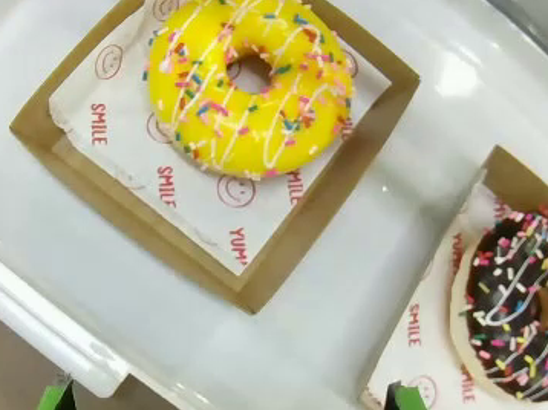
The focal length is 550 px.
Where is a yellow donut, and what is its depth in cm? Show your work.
Position in the image: (238, 133)
Opposite edges: (176, 11), (317, 152)
Size in pixels = sqrt((317 - 176)^2 + (152 - 11)^2) = 199 px
Physical size: about 8.9 cm
Distance = focal length * physical size / size in pixels = 550 * 8.9 / 199 = 24.6 cm
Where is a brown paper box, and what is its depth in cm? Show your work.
Position in the image: (248, 288)
Opposite edges: (100, 22), (341, 203)
Size in pixels = sqrt((341 - 100)^2 + (203 - 22)^2) = 301 px
Physical size: about 13.4 cm
Distance = focal length * physical size / size in pixels = 550 * 13.4 / 301 = 24.5 cm
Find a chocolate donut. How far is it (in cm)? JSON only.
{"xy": [527, 294], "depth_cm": 22.1}
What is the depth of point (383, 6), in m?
0.273
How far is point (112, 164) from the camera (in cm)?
24.8
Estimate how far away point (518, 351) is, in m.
0.215
